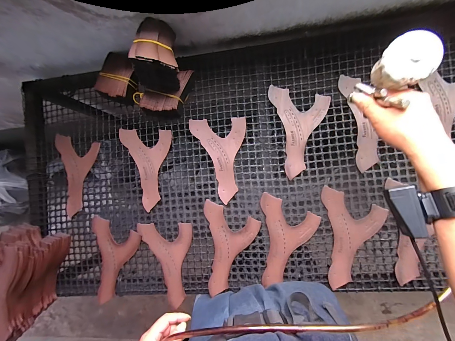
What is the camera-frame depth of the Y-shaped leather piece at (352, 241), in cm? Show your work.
Edge pixels: (334, 189), (334, 290)
Real size across the line of sight ≈ 22.9 cm
Size in pixels = 290 - 189 = 101 px
Focal length ≈ 210 px
Depth = focal length · real size / size in pixels = 210 · 22.9 / 101 = 47.6 cm
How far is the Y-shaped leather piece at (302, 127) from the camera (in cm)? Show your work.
Edge pixels: (288, 89), (288, 178)
Real size across the line of sight ≈ 21.3 cm
Size in pixels = 178 - 89 = 89 px
Depth = focal length · real size / size in pixels = 210 · 21.3 / 89 = 50.3 cm
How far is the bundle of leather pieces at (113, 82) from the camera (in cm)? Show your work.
Edge pixels: (119, 52), (119, 103)
Real size across the line of sight ≈ 13.2 cm
Size in pixels = 103 - 52 = 51 px
Depth = focal length · real size / size in pixels = 210 · 13.2 / 51 = 54.4 cm
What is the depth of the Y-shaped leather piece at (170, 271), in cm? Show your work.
Edge pixels: (178, 223), (179, 306)
Real size across the line of sight ≈ 20.6 cm
Size in pixels = √((179 - 178)² + (306 - 223)²) = 83 px
Depth = focal length · real size / size in pixels = 210 · 20.6 / 83 = 52.1 cm
